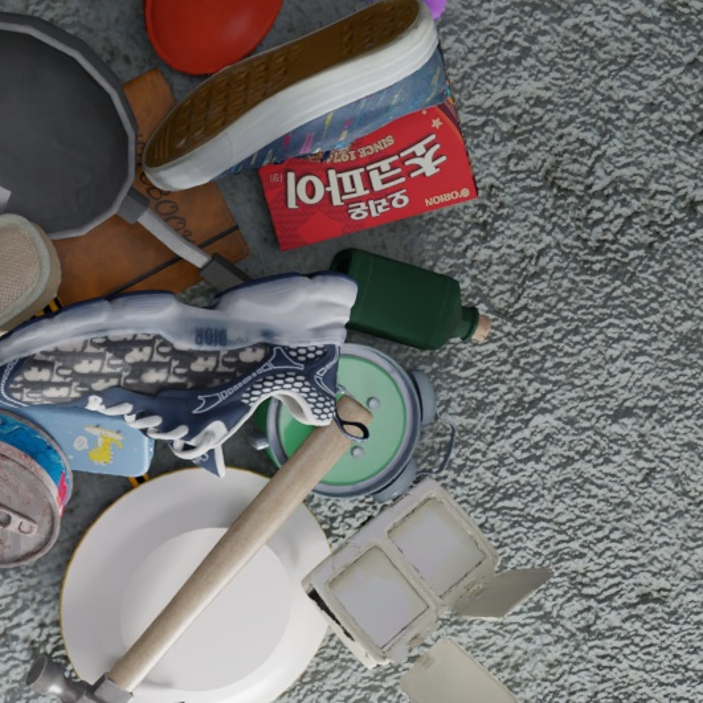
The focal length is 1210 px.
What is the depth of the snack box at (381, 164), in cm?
92.4
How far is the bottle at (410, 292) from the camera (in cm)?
96.5
